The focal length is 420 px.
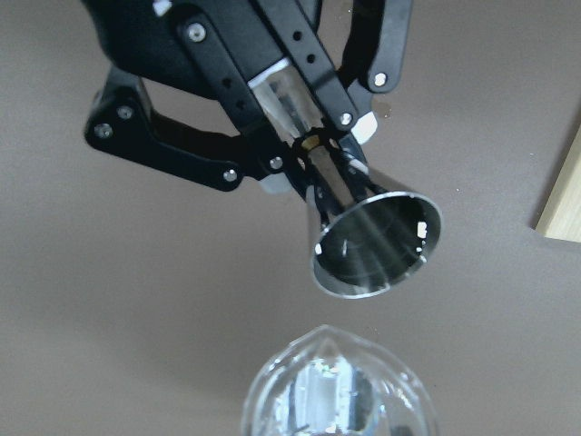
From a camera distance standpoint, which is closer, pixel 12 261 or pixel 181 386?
pixel 12 261

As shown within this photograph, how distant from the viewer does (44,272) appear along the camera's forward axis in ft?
1.387

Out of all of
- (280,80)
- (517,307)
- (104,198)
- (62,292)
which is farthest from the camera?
(517,307)

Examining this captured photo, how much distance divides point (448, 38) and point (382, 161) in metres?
0.120

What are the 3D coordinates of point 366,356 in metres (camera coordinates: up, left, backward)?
(-0.166, -0.089, -0.500)

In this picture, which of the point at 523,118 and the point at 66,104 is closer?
the point at 66,104

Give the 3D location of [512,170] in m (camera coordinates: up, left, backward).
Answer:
(0.047, -0.222, -0.421)

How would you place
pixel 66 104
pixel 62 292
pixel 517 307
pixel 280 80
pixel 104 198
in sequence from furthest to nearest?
pixel 517 307, pixel 62 292, pixel 104 198, pixel 66 104, pixel 280 80

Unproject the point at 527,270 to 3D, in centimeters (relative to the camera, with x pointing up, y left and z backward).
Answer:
(-6.0, -26.5, -47.1)

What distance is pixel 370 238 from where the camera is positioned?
6.18 inches

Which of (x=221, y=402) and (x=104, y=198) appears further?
(x=221, y=402)

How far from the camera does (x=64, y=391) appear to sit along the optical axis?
1.593ft

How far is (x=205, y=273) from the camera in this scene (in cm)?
43.9

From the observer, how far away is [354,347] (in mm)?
494

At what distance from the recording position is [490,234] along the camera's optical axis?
449 mm

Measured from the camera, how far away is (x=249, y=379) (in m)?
0.501

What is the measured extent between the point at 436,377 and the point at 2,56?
1.853ft

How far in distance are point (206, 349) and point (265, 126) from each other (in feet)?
1.246

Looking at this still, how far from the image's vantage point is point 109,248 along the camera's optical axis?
0.418m

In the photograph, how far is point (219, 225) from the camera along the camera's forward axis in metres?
0.419

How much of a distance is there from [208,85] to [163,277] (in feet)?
1.079

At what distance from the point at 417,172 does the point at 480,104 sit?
0.083 meters

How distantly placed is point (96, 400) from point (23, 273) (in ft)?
0.589
